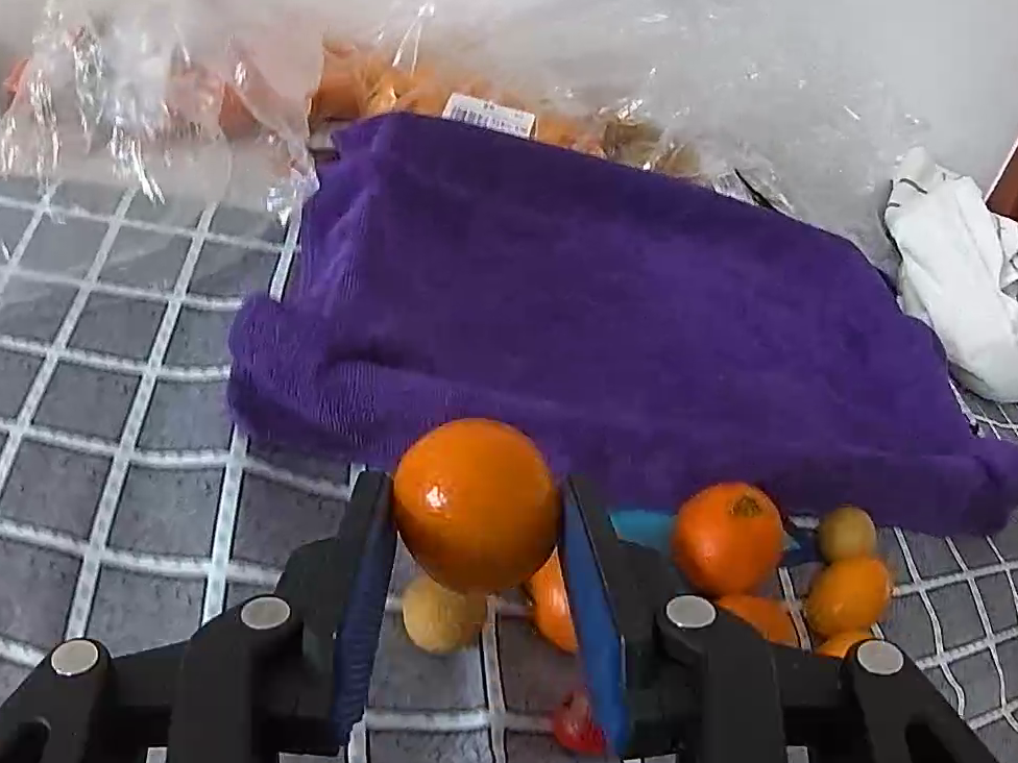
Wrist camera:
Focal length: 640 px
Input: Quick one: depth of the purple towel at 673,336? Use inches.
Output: 12.4 in
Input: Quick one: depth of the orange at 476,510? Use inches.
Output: 4.1 in
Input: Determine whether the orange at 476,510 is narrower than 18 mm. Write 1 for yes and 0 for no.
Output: 0
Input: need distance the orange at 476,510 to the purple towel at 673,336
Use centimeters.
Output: 23.4 cm
